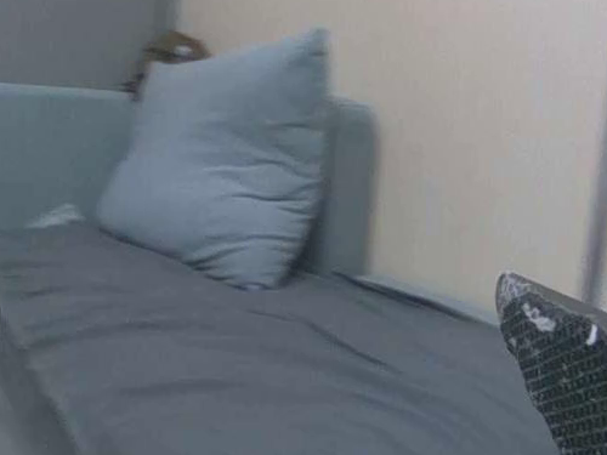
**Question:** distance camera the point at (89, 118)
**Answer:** The camera is 1372 millimetres from the point at (89, 118).

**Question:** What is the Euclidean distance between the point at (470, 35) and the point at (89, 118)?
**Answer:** About 837 millimetres, straight-line.

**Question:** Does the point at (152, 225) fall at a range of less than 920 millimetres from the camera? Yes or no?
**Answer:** No.

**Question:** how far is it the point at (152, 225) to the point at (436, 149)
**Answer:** Best guess: 561 millimetres.

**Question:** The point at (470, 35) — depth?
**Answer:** Close to 1084 millimetres.

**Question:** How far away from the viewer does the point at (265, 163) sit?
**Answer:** It's 1221 millimetres away.

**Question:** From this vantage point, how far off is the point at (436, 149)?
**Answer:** I'd estimate 1128 millimetres.

